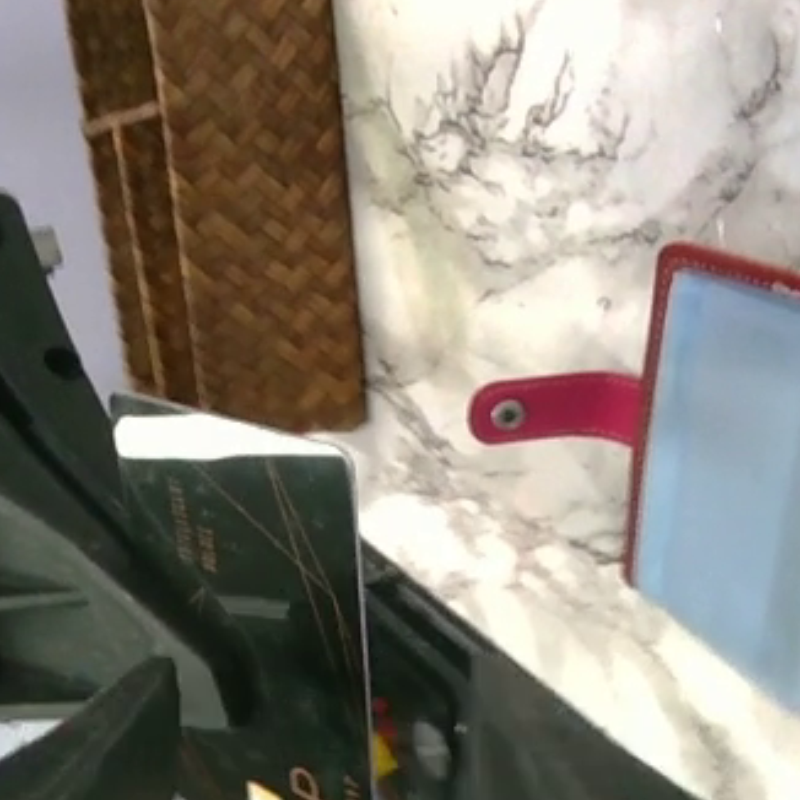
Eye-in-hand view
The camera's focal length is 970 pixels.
[request] Are the gripper fingertips closer than 68 mm to the black VIP card located at (251,504)?
A: No
B: Yes
[reply] B
[request] How far does the pink strap sit from the gripper fingertips?
A: 117 mm
B: 164 mm
[reply] B
